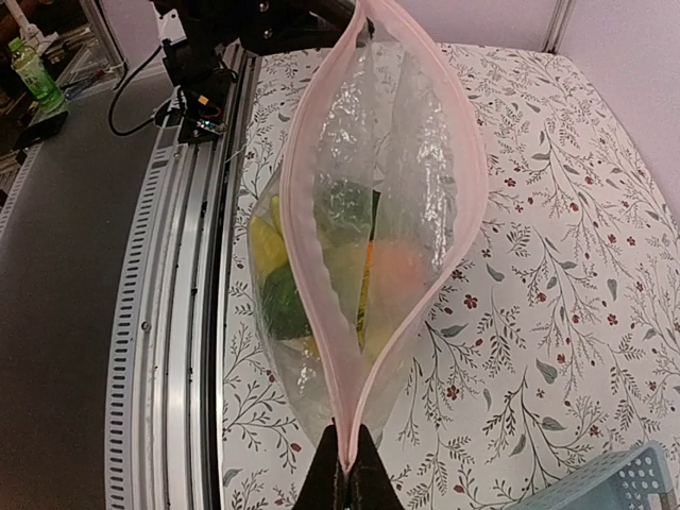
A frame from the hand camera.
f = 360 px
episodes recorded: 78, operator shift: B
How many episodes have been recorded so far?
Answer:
78 episodes have been recorded.
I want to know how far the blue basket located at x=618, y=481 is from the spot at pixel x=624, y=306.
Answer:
22.3 centimeters
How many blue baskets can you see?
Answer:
One, partly in view.
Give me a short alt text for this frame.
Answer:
An open clear bag with a pink rim, held up over a floral-patterned surface with colorful items inside.
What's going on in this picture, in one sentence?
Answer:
A clear plastic bag with a pink edge is held open between a dark gripper at the bottom and a black robot part at the top, above a white surface with a leaf and flower print.
